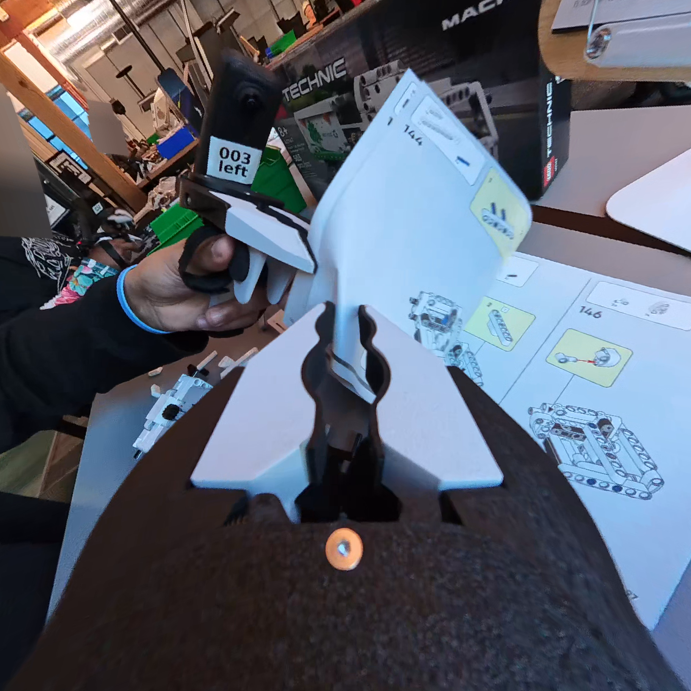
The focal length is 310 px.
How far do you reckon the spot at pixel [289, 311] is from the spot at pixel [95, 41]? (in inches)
305.7 in
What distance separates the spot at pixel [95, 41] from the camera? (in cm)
479.8 cm
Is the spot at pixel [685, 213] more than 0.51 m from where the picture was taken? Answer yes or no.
no
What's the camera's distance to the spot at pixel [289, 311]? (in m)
0.172 m
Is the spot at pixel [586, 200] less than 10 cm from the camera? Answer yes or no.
no
